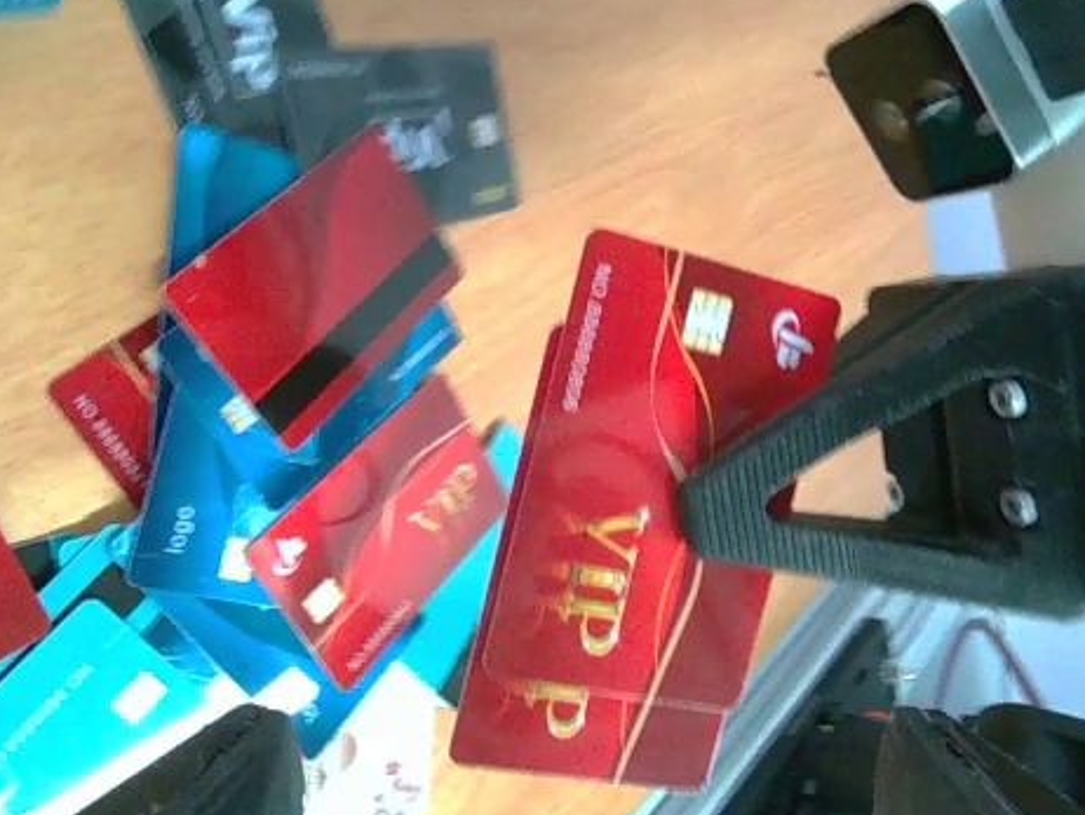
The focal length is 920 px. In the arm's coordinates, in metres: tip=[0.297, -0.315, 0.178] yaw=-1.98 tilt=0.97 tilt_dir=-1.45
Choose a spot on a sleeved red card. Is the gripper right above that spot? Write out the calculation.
Sleeved red card: at (315, 290)
Where the gripper would land: (8, 570)
Gap right in the picture: about 0.075 m
Gap up in the picture: about 0.068 m
Picture right, in the arm's axes = (cos(yaw), sin(yaw)) = (cos(-1.98), sin(-1.98)) = (-0.398, -0.917)
Picture up, in the arm's axes = (-sin(yaw), cos(yaw)) = (0.917, -0.398)
Move = gap right * picture right + gap up * picture up = 0.075 * (-0.398, -0.917) + 0.068 * (0.917, -0.398) = (0.033, -0.096) m
Goal = tip + move = (0.297, -0.315) + (0.033, -0.096) = (0.330, -0.411) m
Length of the move = sqrt(0.033^2 + (-0.096)^2) = 0.102 m
Lined up (within 0.02 m)? 0.102 >= 0.02, so no
